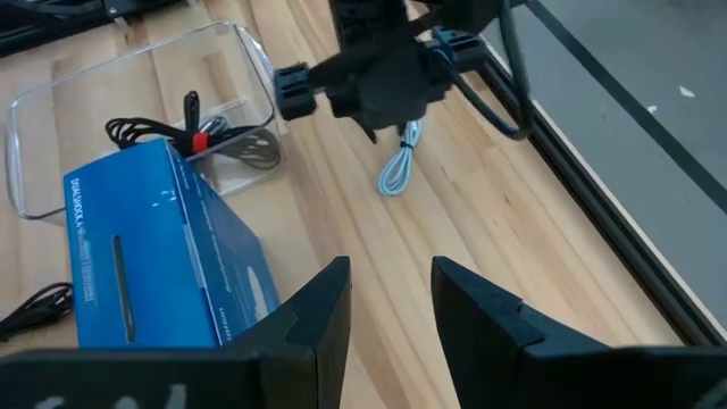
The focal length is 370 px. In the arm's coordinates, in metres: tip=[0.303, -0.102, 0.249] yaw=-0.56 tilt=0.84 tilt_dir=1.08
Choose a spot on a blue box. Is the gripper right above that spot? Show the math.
Blue box: at (175, 288)
Where the gripper would land: (392, 356)
Offset right in the image ~ -0.108 m
Offset up in the image ~ 0.014 m
Image right, in the arm's axes = (cos(yaw), sin(yaw)) = (cos(-0.56), sin(-0.56)) = (0.847, -0.531)
Image up, in the arm's axes = (-sin(yaw), cos(yaw)) = (0.531, 0.847)
Move = offset right * image right + offset up * image up = -0.108 * (0.847, -0.531) + 0.014 * (0.531, 0.847) = (-0.084, 0.069) m
Goal = tip + move = (0.303, -0.102) + (-0.084, 0.069) = (0.219, -0.033) m
Length of the move = sqrt((-0.084)**2 + 0.069**2) = 0.109 m
Lined up (within 0.02 m)? 0.109 >= 0.02, so no
